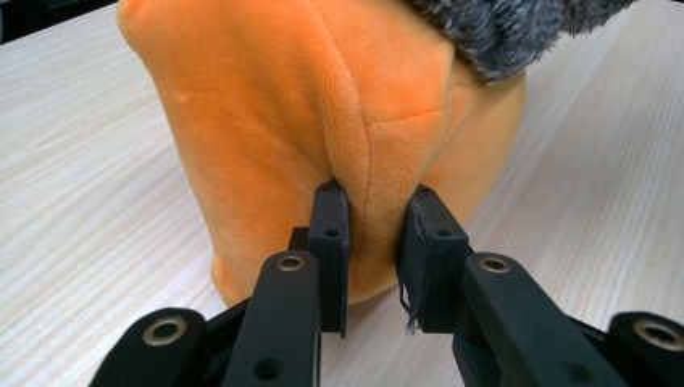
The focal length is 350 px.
how far apart the spot at pixel <404, 342> and the spot at pixel <675, 174>
Give it in cm. Say it as you would aloud.
Seventeen centimetres
Depth estimate for the spot at pixel <231, 20>, please. Give it in cm. Say it as you would aloud.
Eight centimetres
Which has the larger depth value, the spot at pixel <10, 212> or the spot at pixel <329, 289>?
The spot at pixel <10, 212>
From the camera, how far is the spot at pixel <602, 139> (cm)? Say it as you would aloud.
Twenty centimetres
From the camera's viewpoint, is the spot at pixel <675, 174> closer in than the spot at pixel <404, 342>?
Nope
From this vantage point, how far off is the spot at pixel <597, 94> (cm)? Say it as you would aloud.
Twenty-two centimetres
distance from the spot at pixel <10, 212> to the spot at pixel <231, 20> (cm)? Say it as you would aloud.
Eighteen centimetres
